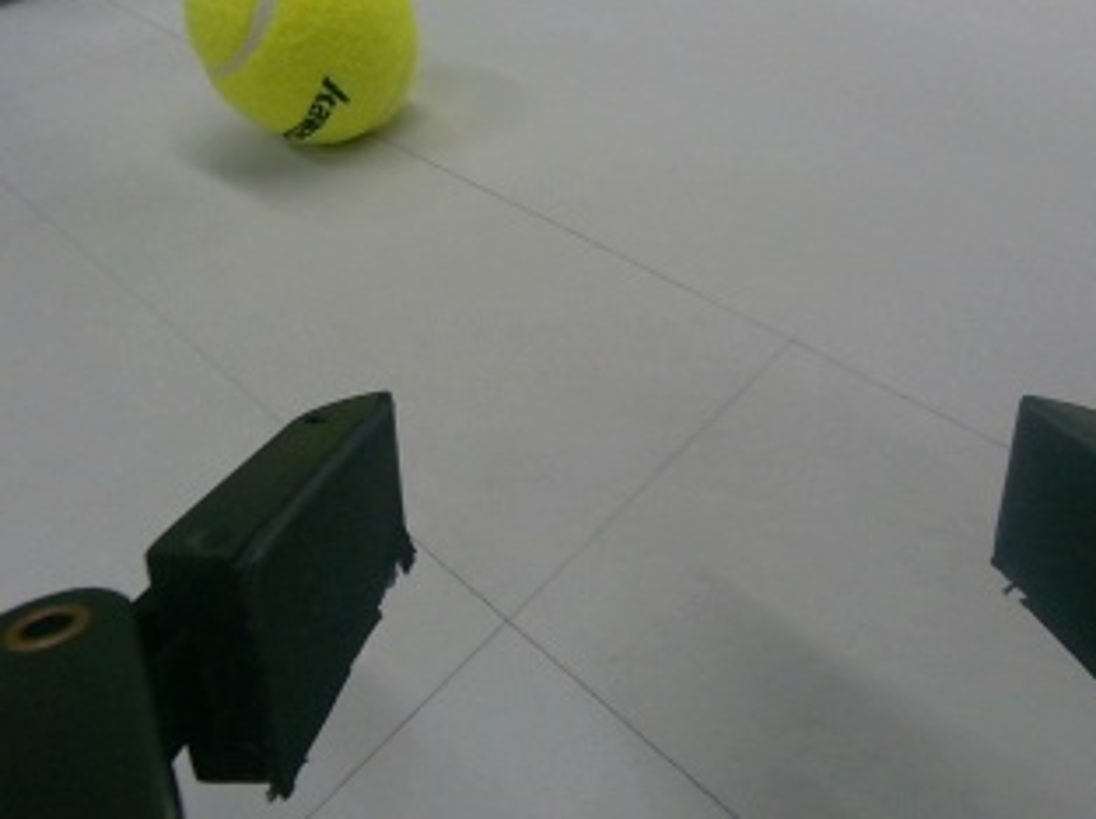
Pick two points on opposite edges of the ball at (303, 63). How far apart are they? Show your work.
Real size: about 5.9 cm
Opposite edges: (204, 63), (414, 63)
Size in pixels = 414 - 204 = 210 px
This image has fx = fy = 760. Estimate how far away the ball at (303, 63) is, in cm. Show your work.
Depth = focal length * real size / size in pixels = 760 * 5.9 / 210 = 21.4 cm
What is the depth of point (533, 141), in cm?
24.9
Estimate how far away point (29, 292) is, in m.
0.206
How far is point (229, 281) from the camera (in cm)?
20.5
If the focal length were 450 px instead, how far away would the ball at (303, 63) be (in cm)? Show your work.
Depth = focal length * real size / size in pixels = 450 * 5.9 / 210 = 12.6 cm
